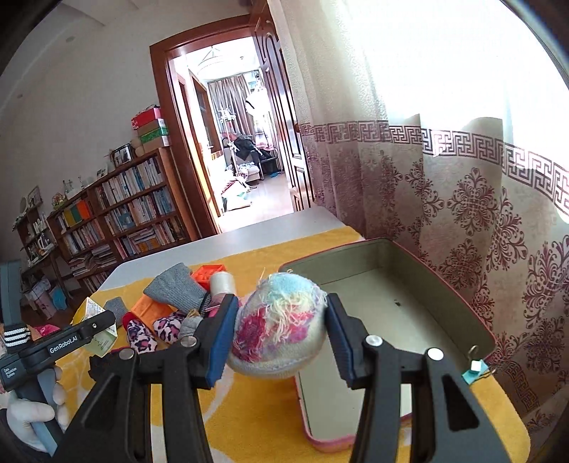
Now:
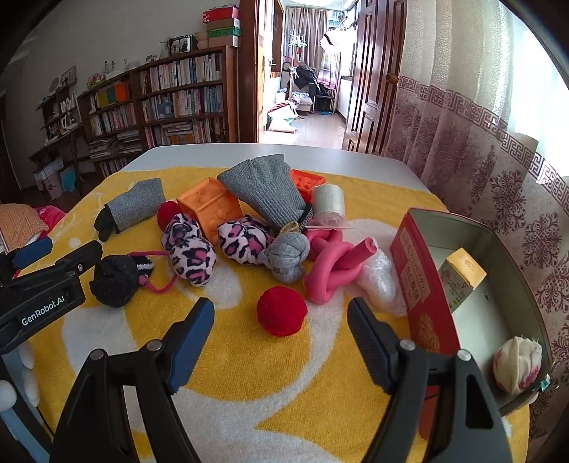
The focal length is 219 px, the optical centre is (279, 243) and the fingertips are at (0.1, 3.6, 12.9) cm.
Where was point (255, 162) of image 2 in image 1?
[162, 276]
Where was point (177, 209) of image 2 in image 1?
[131, 317]
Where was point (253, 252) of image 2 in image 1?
[175, 335]
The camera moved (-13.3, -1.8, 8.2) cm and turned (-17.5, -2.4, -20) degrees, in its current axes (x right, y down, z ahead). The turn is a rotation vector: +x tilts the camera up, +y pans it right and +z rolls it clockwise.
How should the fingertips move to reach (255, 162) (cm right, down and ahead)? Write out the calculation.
Same point in image 1: (162, 276)
Lens distortion: too large to triangulate
Depth: about 21.3 cm
Right of the camera: about -2.5 cm
Down from the camera: about -8.2 cm
Offset = (right, down, depth) - fingertips = (-2.5, -8.2, 21.3) - (0.1, 3.6, 12.9) = (-2.6, -11.8, 8.4) cm
Between the fingers? no
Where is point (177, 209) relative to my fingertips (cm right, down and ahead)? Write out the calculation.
Same point in image 1: (131, 317)
Lens distortion: too large to triangulate
Depth: about 25.0 cm
Right of the camera: about -12.8 cm
Down from the camera: about -4.2 cm
Offset = (right, down, depth) - fingertips = (-12.8, -4.2, 25.0) - (0.1, 3.6, 12.9) = (-12.9, -7.8, 12.1) cm
Between the fingers? no
